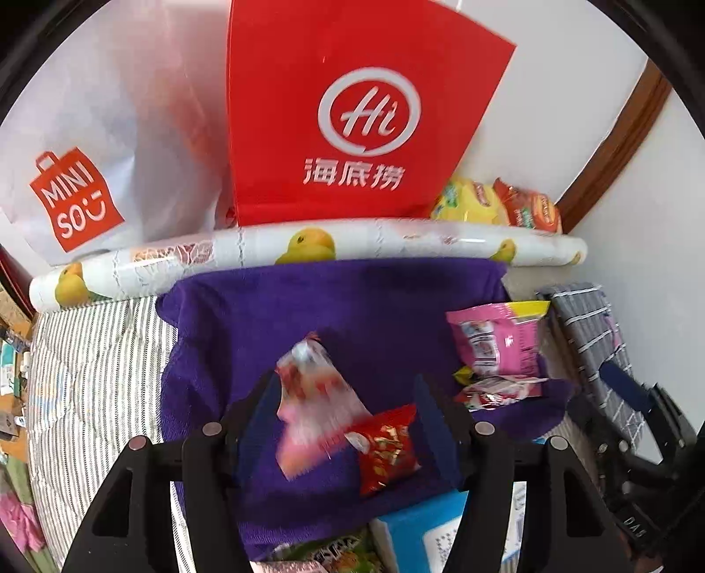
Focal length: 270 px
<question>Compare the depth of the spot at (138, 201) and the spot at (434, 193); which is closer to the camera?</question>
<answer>The spot at (138, 201)</answer>
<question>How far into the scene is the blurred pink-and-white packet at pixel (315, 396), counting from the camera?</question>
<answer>15.9 cm</answer>
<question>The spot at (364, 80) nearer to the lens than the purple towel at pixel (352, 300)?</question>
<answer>Yes</answer>
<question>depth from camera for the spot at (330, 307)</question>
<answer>25.0 cm</answer>
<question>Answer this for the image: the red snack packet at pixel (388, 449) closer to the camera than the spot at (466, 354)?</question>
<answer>Yes</answer>
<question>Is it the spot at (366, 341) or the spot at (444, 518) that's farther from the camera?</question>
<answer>The spot at (366, 341)</answer>
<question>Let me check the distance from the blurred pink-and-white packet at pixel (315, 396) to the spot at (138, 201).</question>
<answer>20.6 cm</answer>
